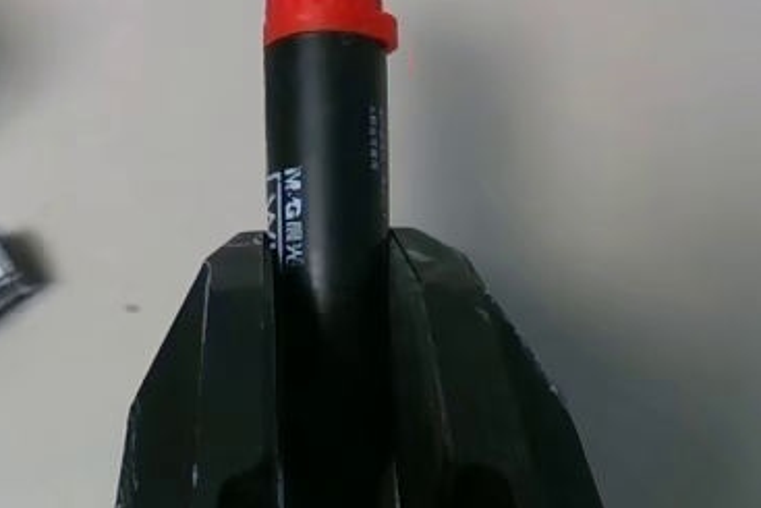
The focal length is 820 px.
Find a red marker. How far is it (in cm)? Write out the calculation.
Position in the image: (326, 30)
Edge pixels: (268, 220), (386, 220)
Size in pixels = 386 - 268 = 118 px
True size ≈ 1.7 cm
Distance = focal length * true size / size in pixels = 820 * 1.7 / 118 = 11.8 cm
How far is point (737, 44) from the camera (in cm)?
17.4
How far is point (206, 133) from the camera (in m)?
0.187
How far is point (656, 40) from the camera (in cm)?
17.7
